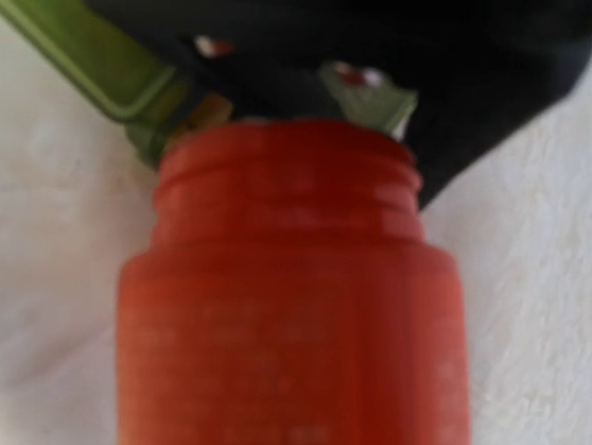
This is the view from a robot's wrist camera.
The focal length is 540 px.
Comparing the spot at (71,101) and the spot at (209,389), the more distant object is the spot at (71,101).
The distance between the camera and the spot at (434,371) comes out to 6.0 centimetres.
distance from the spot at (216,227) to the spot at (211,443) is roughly 2.5 centimetres
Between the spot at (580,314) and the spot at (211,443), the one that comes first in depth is the spot at (211,443).
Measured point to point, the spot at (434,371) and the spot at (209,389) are 2.6 centimetres apart.
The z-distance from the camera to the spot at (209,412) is 5.6 centimetres.
